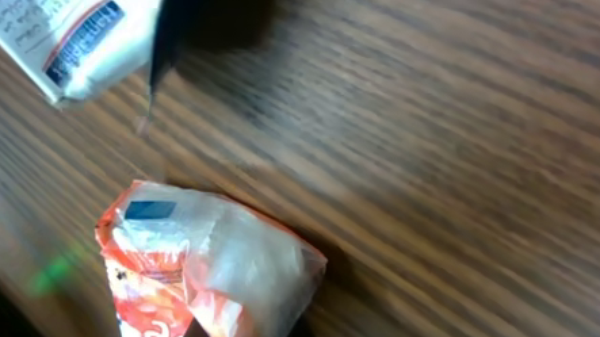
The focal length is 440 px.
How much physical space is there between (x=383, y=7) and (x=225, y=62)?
0.105ft

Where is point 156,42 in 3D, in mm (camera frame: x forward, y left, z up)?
(66, 22, 20)

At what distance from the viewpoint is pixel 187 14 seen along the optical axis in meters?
0.073

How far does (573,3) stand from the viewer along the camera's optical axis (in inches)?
2.06

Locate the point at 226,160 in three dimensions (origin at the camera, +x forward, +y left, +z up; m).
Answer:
(0.094, 0.016, 0.002)

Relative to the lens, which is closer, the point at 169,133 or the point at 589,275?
the point at 589,275

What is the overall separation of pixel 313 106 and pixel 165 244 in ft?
0.141

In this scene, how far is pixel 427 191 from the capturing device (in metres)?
0.072

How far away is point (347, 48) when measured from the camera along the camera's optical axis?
2.68 inches

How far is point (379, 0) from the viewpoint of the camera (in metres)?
0.063

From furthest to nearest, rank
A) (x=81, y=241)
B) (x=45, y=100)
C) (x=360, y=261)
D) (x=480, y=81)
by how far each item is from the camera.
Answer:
(x=81, y=241), (x=45, y=100), (x=360, y=261), (x=480, y=81)

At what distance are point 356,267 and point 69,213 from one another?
0.112 m

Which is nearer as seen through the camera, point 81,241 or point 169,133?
point 169,133

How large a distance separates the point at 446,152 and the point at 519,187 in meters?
0.011

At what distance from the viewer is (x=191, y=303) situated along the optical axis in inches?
3.00

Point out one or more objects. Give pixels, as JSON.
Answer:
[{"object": "packet", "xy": [179, 276]}]

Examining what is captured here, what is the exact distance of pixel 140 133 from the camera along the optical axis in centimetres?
10.5

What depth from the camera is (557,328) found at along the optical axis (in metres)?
0.072
